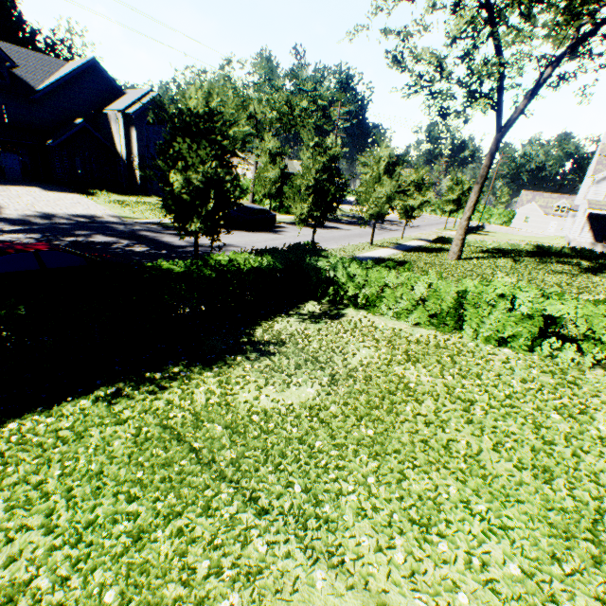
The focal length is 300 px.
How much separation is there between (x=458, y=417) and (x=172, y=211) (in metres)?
10.0

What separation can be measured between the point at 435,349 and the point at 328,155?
1109 cm

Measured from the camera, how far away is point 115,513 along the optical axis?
11.0 ft

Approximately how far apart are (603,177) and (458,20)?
111 feet

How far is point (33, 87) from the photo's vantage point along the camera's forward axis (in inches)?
1046

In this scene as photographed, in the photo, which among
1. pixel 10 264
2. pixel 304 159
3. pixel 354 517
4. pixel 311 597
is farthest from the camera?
pixel 304 159

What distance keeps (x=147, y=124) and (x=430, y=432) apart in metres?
41.3

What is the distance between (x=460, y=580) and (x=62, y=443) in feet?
16.9

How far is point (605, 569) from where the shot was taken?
2596 millimetres

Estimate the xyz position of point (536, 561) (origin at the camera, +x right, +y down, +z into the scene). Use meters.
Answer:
(2.27, 2.51, 2.94)

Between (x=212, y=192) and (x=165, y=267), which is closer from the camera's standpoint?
(x=165, y=267)

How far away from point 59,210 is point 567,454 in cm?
2723

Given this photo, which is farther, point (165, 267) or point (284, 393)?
point (165, 267)

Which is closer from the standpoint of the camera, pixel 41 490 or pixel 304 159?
pixel 41 490

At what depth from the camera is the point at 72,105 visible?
28.4 m

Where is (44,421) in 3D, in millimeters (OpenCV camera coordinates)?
(-4035, 1858, 4738)

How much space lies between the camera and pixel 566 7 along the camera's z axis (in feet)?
48.5

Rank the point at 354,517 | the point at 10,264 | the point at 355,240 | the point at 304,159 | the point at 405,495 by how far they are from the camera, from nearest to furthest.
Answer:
the point at 354,517 → the point at 405,495 → the point at 10,264 → the point at 304,159 → the point at 355,240

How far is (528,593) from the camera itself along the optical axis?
2654 millimetres

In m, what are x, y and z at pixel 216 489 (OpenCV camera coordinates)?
(-1.04, 2.24, 3.65)

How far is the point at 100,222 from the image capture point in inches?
776

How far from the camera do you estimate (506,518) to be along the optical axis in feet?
11.1

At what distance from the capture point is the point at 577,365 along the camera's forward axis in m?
6.89
